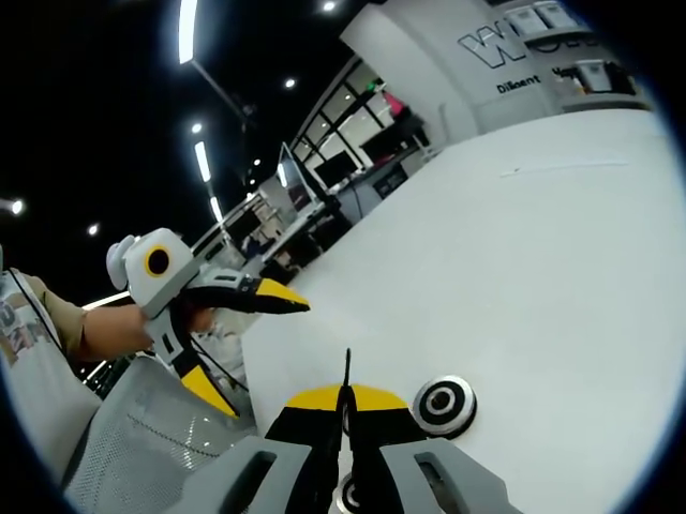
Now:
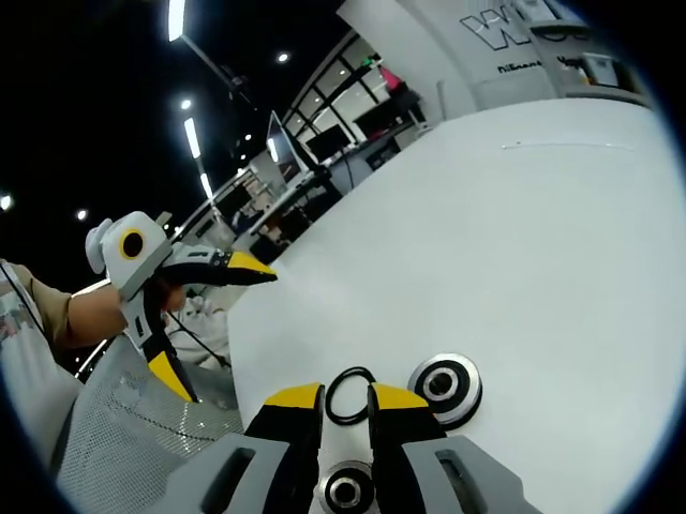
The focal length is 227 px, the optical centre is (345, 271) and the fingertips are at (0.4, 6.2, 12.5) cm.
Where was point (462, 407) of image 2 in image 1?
[457, 421]
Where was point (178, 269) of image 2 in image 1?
[204, 291]
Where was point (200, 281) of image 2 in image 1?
[227, 305]
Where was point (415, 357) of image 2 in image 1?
[420, 378]
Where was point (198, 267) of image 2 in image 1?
[225, 291]
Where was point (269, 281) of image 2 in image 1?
[301, 311]
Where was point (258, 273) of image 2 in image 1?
[289, 302]
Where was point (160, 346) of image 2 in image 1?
[193, 362]
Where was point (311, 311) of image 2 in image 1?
[325, 336]
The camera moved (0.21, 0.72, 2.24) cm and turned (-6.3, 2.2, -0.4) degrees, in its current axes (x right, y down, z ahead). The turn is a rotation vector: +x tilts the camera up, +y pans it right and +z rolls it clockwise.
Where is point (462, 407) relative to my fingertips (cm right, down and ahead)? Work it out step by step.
In image 1: (457, 421)
Lens distortion: too large to triangulate
Depth by eye ≈ 8.8 cm
Right of the camera ≈ 5.9 cm
Down from the camera ≈ 6.9 cm
Offset = (right, down, depth) − fingertips = (5.9, 6.9, 8.8) − (0.4, 6.2, 12.5) = (5.5, 0.7, -3.7) cm
Would closing now pinch that exact spot? no
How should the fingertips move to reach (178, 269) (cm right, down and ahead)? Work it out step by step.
In image 1: (204, 291)
Lens distortion: too large to triangulate
Depth by eye ≈ 18.0 cm
Right of the camera ≈ -16.6 cm
Down from the camera ≈ -0.3 cm
Offset = (right, down, depth) − fingertips = (-16.6, -0.3, 18.0) − (0.4, 6.2, 12.5) = (-17.0, -6.5, 5.5) cm
Would closing now pinch that exact spot? no
